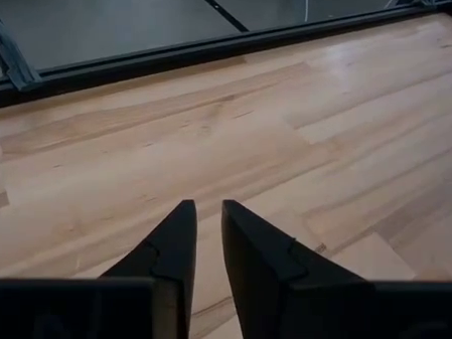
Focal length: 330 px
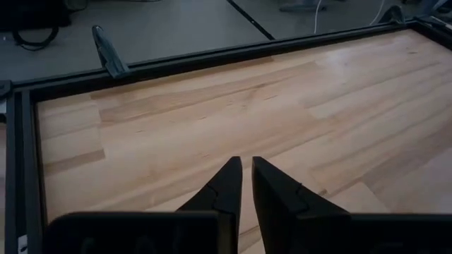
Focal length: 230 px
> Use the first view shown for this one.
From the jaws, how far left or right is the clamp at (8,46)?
left 17.4 centimeters
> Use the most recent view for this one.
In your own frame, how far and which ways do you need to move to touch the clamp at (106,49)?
left 17.5 centimeters, up 5.3 centimeters, forward 22.8 centimeters
